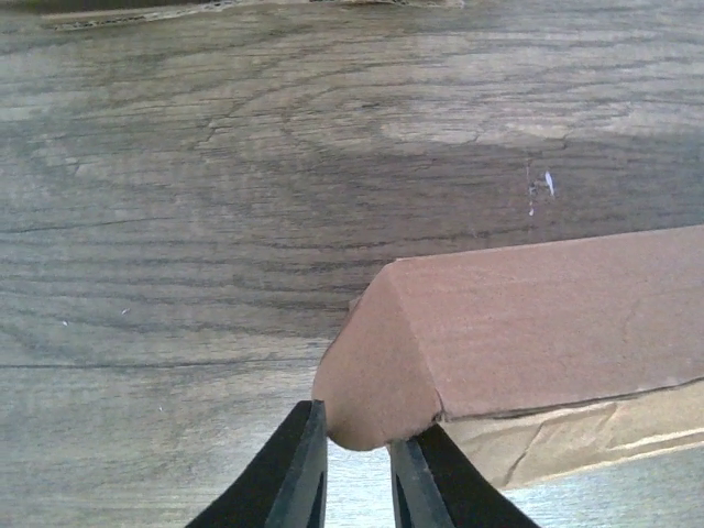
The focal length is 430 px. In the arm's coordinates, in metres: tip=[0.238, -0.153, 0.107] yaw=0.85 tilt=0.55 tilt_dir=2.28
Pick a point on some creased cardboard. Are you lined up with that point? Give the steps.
Creased cardboard: at (570, 334)
Where the gripper would land: (359, 424)
Offset right in the image ≈ 0.044 m
Offset up in the image ≈ 0.019 m
Image right, in the arm's axes = (cos(yaw), sin(yaw)) = (cos(0.85), sin(0.85)) = (0.660, 0.751)
Image up, in the arm's axes = (-sin(yaw), cos(yaw)) = (-0.751, 0.660)
Move = offset right * image right + offset up * image up = 0.044 * (0.660, 0.751) + 0.019 * (-0.751, 0.660) = (0.015, 0.046) m
Goal = tip + move = (0.238, -0.153) + (0.015, 0.046) = (0.253, -0.107) m
Length of the move = sqrt(0.015^2 + 0.046^2) = 0.048 m
Lined up (within 0.02 m)? 0.048 >= 0.02, so no
